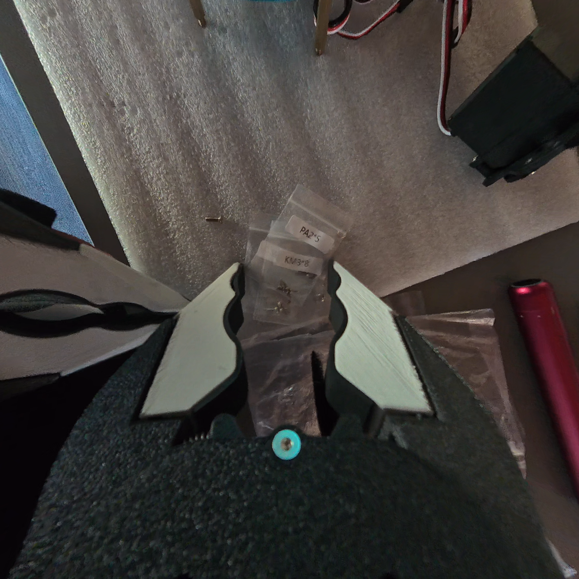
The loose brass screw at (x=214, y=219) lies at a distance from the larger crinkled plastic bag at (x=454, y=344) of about 17 centimetres.
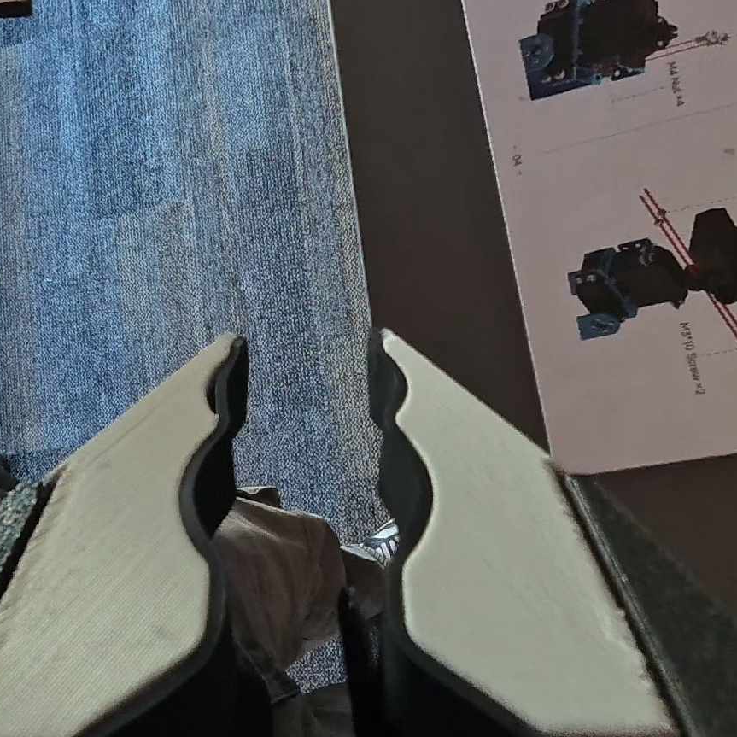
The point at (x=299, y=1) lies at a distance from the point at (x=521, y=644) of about 169 centimetres.
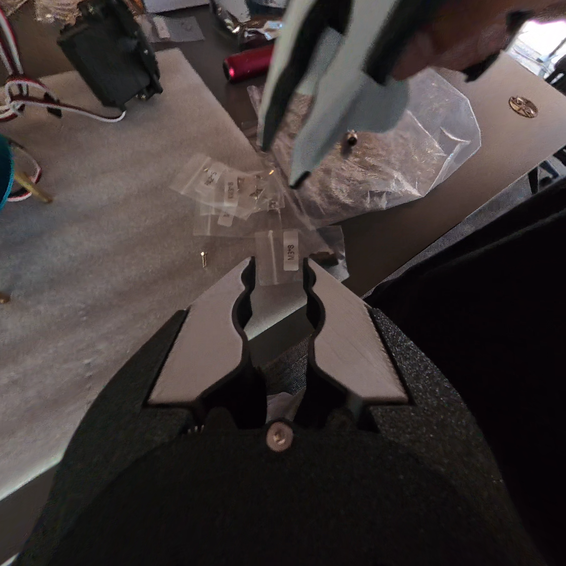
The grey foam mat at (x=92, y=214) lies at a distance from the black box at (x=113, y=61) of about 11 centimetres.
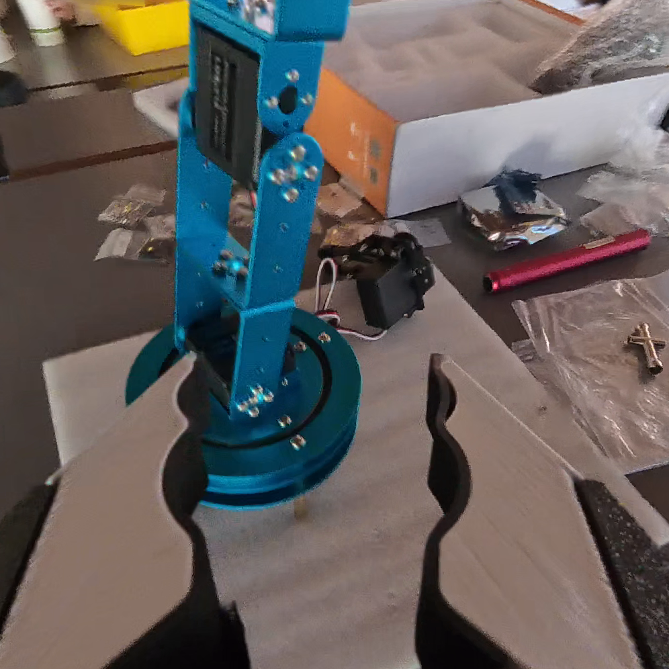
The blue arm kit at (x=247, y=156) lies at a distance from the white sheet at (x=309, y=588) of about 21 centimetres.
